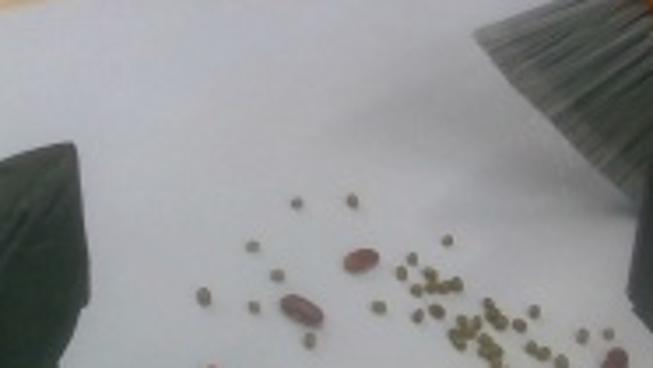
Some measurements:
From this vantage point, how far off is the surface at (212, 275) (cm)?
27.9cm.

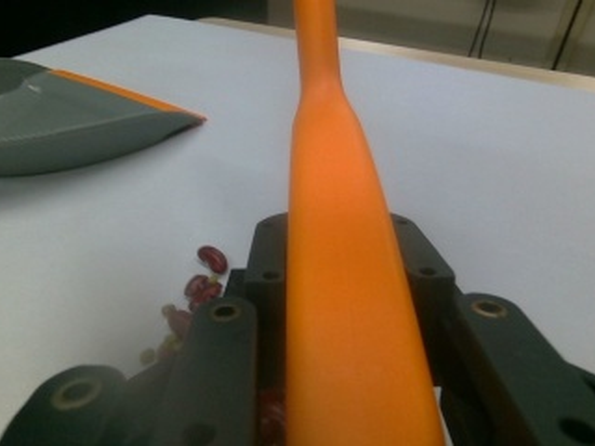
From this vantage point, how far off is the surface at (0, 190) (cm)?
21.8cm.

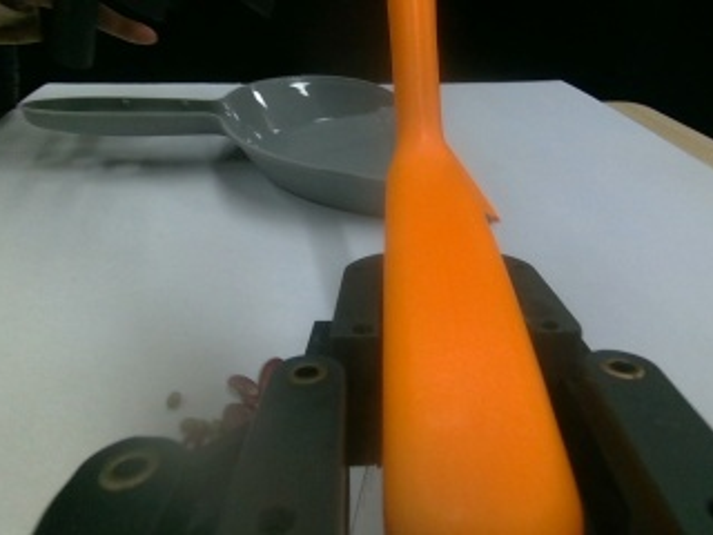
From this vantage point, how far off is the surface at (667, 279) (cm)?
21.9cm.

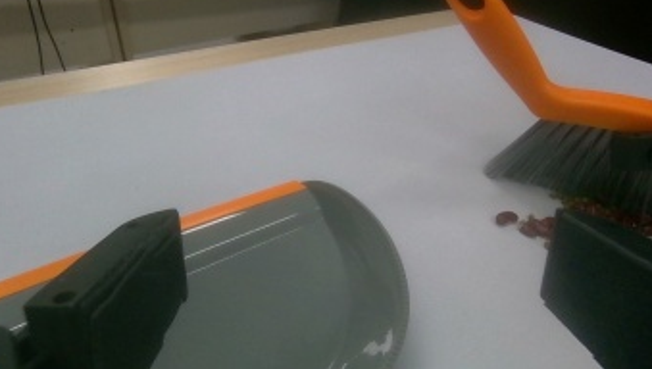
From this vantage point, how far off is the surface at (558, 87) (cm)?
25.8cm.

